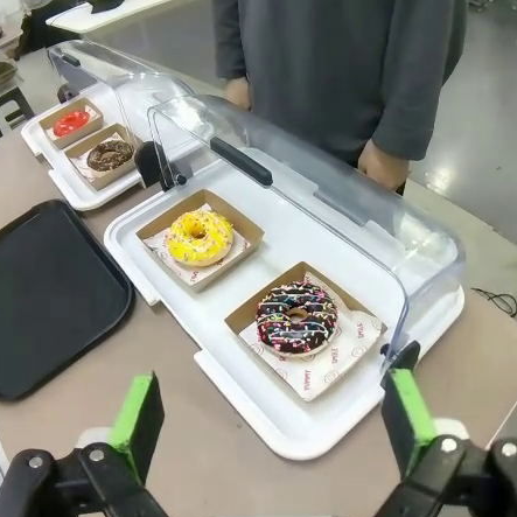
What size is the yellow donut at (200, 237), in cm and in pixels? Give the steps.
Physical size ≈ 9.1 cm
Edge pixels: (167, 238), (232, 238)
Apparent size = 232 − 167 = 65 px
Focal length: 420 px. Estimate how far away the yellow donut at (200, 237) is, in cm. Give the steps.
Distance from the camera = focal length × physical size / apparent size = 420 × 9.1 / 65 = 58.8 cm
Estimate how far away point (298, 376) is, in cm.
44.5
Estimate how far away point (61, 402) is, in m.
0.465
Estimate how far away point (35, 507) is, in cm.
7.0
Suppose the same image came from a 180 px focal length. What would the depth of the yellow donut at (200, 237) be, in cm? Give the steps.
Distance from the camera = focal length × physical size / apparent size = 180 × 9.1 / 65 = 25.2 cm
